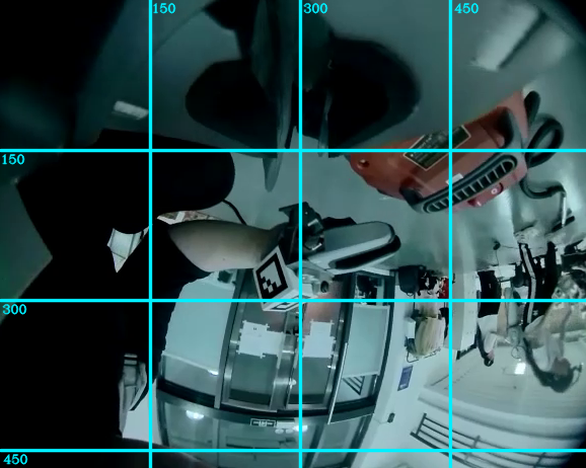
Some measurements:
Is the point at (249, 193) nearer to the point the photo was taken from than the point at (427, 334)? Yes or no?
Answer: Yes.
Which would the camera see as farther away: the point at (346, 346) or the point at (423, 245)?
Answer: point at (346, 346)
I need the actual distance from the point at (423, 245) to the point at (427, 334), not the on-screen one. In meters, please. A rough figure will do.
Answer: 1.5
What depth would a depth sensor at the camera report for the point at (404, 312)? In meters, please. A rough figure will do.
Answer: 2.1
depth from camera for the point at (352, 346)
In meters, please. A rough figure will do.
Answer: 2.0
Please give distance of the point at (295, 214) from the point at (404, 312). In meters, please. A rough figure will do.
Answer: 3.0
